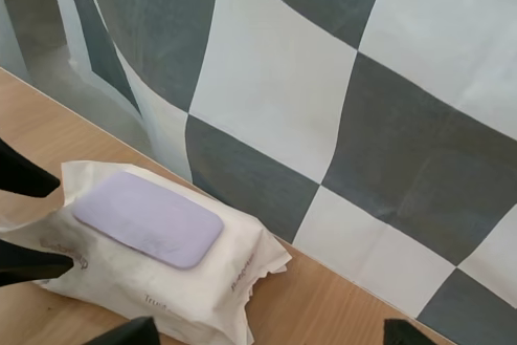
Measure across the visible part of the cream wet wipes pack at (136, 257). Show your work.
True size ≈ 12.4 cm
Edge pixels: (115, 312), (166, 180)
Apparent size = √((166 − 115)² + (312 − 180)²) = 142 px
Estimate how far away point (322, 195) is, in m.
0.416
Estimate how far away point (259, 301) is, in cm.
40.4
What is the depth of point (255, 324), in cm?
38.8
